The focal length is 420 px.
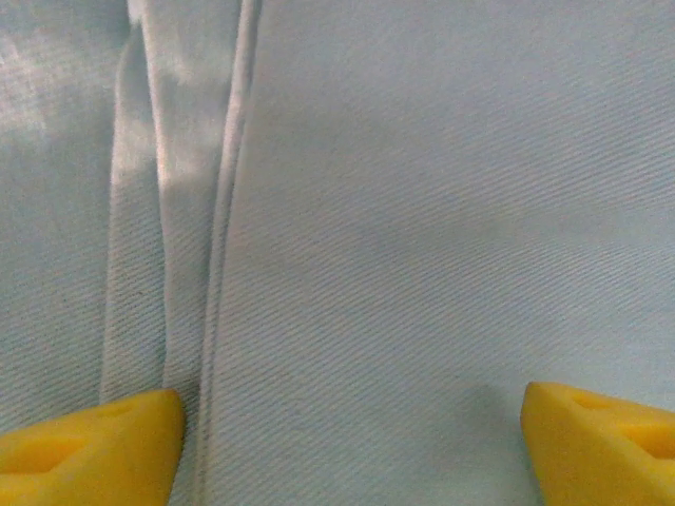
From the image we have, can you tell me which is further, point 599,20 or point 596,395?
point 599,20

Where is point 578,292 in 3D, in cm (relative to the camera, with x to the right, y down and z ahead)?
(6.6, 1.1, 11.5)

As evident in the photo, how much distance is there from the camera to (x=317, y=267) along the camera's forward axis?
10.0 cm

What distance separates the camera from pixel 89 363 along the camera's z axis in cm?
9.2

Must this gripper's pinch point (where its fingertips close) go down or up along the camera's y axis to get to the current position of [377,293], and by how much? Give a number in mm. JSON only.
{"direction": "up", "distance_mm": 25}

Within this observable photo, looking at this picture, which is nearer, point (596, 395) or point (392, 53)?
point (596, 395)

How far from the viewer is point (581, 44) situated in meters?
0.11

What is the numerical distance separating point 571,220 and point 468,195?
1.19 inches

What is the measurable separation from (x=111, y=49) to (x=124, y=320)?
66 millimetres

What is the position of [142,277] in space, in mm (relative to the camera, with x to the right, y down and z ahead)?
(-45, 5, 93)

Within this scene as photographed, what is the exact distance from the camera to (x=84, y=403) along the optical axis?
0.303 feet

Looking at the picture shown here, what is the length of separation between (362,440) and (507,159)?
0.08 meters

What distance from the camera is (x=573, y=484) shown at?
0.242 ft

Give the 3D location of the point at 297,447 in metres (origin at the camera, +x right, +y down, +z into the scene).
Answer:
(-0.010, 0.044, 0.093)

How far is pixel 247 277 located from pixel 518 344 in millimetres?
72

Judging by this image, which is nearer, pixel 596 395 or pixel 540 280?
pixel 596 395

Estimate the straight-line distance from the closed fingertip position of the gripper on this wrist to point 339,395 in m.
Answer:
0.004

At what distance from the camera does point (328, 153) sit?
106mm

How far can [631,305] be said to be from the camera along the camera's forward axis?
0.383 feet

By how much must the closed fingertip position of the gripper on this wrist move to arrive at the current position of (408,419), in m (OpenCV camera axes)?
(0.015, 0.005, 0.007)

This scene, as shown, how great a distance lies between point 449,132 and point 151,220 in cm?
7.7

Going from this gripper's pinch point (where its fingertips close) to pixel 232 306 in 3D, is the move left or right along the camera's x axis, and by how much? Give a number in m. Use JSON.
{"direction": "left", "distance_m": 0.026}

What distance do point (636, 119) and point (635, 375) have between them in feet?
0.23

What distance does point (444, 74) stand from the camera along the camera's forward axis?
0.11 m

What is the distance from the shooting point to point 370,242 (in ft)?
0.35
